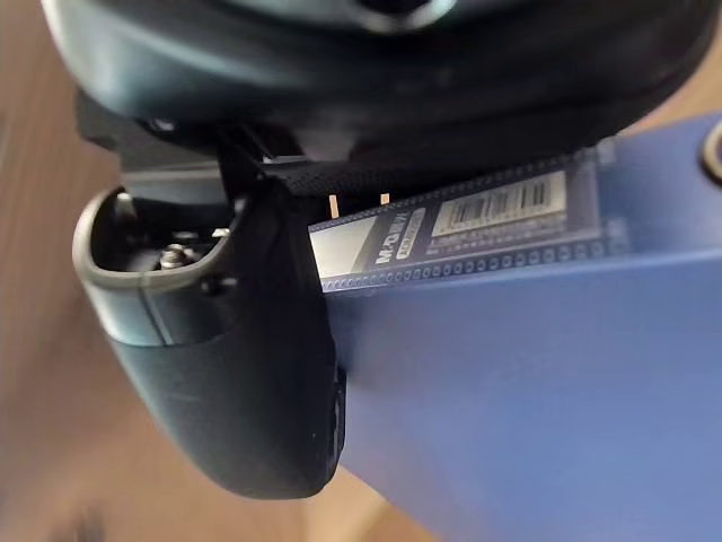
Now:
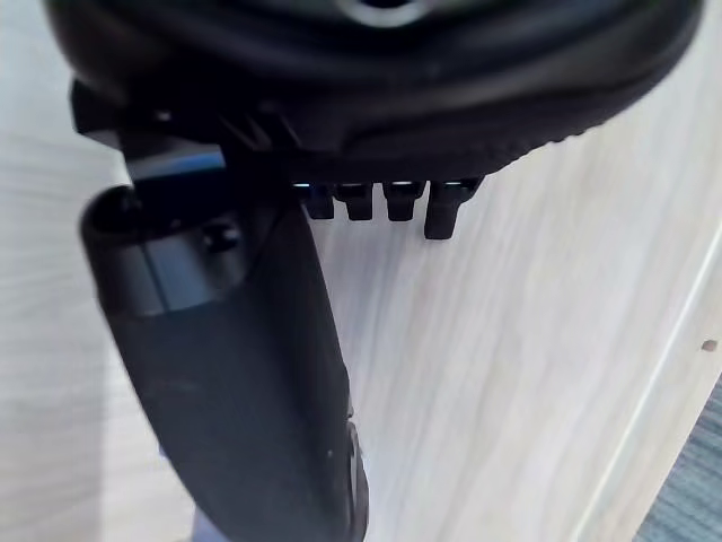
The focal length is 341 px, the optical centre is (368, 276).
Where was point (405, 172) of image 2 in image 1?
on the gripper
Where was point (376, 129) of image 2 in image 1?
on the gripper
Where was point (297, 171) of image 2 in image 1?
on the gripper
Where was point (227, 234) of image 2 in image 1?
on the gripper
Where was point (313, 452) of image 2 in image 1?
on the gripper
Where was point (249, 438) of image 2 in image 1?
on the gripper
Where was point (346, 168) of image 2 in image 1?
on the gripper
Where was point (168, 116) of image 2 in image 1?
on the gripper
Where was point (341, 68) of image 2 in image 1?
on the gripper
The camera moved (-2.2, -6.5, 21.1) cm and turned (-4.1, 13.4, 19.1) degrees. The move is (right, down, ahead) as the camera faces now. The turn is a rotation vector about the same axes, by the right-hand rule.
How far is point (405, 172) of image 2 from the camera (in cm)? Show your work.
Match in image 1: it moves with the camera, so can't triangulate
Depth by eye: about 7.6 cm
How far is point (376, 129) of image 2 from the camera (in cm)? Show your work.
Match in image 1: it moves with the camera, so can't triangulate
Depth by eye: about 5.3 cm
